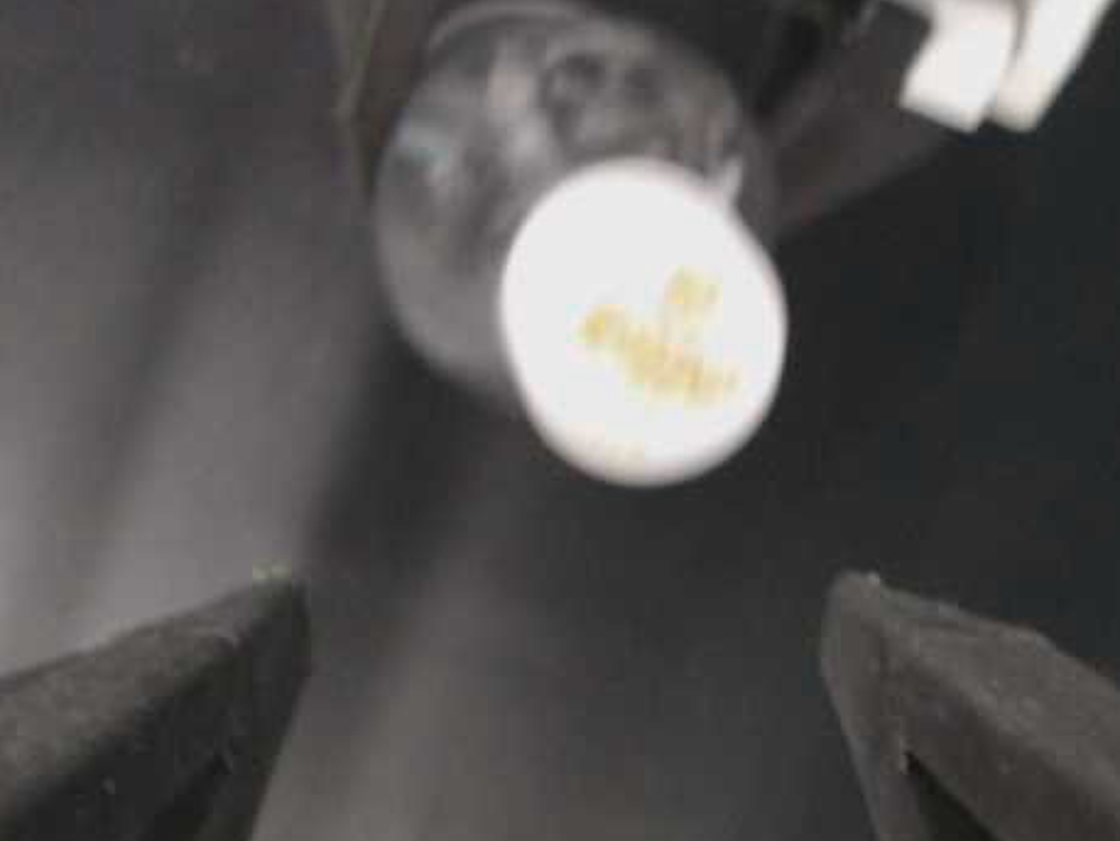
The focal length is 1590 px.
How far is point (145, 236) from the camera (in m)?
0.364
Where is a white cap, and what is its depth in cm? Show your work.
Location: (645, 319)
Opposite edges: (501, 322), (785, 322)
Size in the image = 785 − 501 = 284 px
Physical size ≈ 3.3 cm
Distance = focal length × physical size / size in the image = 1590 × 3.3 / 284 = 18.5 cm
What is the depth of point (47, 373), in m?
0.373
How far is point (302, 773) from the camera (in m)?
0.409
